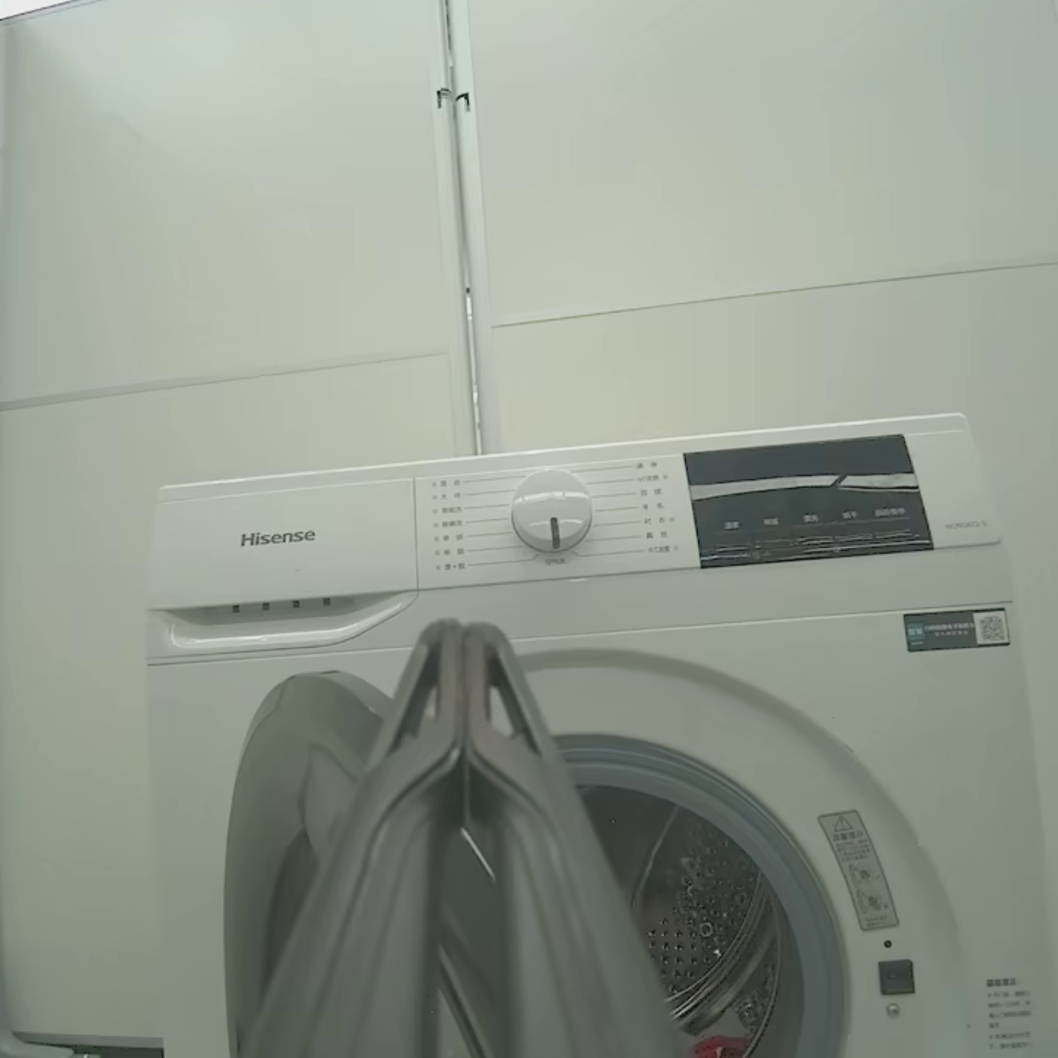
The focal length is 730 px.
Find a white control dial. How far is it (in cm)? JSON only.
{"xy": [551, 513], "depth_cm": 38.0}
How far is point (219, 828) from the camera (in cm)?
36.2
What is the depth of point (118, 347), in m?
1.024
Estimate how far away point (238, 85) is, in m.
1.014
